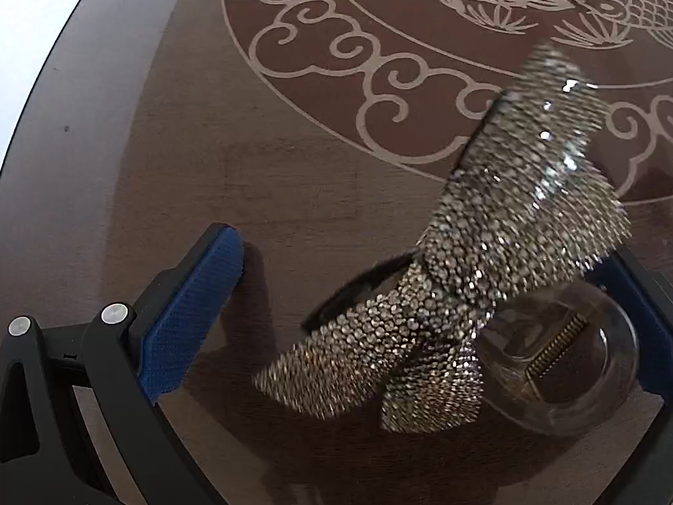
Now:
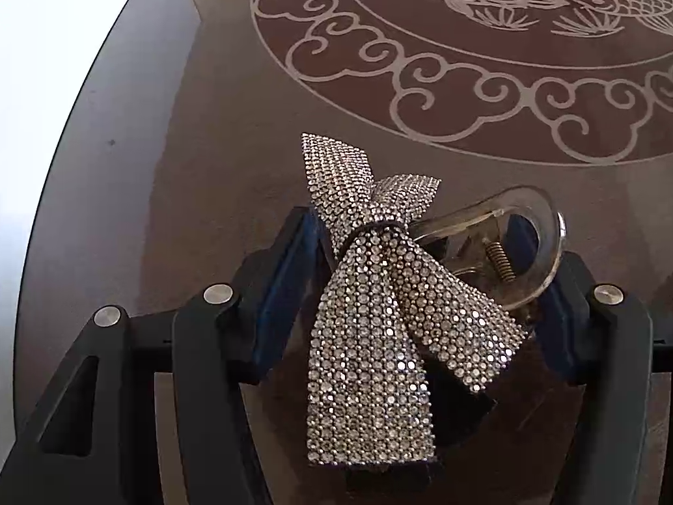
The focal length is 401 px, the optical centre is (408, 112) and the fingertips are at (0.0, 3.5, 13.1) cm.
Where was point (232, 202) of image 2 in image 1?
[178, 210]
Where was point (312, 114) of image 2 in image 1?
[270, 116]
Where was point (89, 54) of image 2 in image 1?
[57, 25]
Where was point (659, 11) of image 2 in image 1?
out of view
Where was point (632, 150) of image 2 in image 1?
[629, 189]
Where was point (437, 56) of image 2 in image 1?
[418, 57]
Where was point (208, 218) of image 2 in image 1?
[154, 226]
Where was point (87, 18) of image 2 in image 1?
out of view
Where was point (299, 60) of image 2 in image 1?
[263, 50]
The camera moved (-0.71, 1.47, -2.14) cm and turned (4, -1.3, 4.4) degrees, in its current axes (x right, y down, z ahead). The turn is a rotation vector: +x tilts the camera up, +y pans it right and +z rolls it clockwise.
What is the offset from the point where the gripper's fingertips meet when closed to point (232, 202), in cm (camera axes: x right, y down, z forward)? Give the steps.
Match in image 1: (178, 210)
Lens distortion: too large to triangulate
Estimated depth ≈ 14.2 cm
Right of the camera ≈ -6.8 cm
Down from the camera ≈ 3.5 cm
Offset = (right, down, depth) − fingertips = (-6.8, 3.5, 14.2) − (0.0, 3.5, 13.1) = (-6.8, 0.0, 1.1) cm
Is that point where the fingertips would close? no
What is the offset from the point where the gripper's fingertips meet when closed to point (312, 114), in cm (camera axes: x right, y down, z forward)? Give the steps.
Match in image 1: (270, 116)
Lens distortion: small
Corrected for the turn = (270, 116) rotated by (-4, 1.3, -4.4) degrees = (281, 154)
Shift in y = 154 − 114 = 40 px
Pixels from centre = 154 − 112 = 42 px
Depth = (focal length × move down − pixels from centre × move ahead) ÷ shift = (401 × 1.47 − 42 × (-2.14)) ÷ 40 = (589.47 − (-89.88)) ÷ 40 = 679.35 ÷ 40 = 17.0 cm
Right of the camera = (x − centre x) × depth ÷ focal length = (312 − 408) × 17.0 ÷ 401 = -4.1 cm
Down from the camera = (y − centre y) × depth ÷ focal length = (114 − 112) × 17.0 ÷ 401 = 0.1 cm
Offset = (right, down, depth) − fingertips = (-4.1, 0.1, 17.0) − (0.0, 3.5, 13.1) = (-4.1, -3.4, 3.9) cm
Is that point where the fingertips would close? no
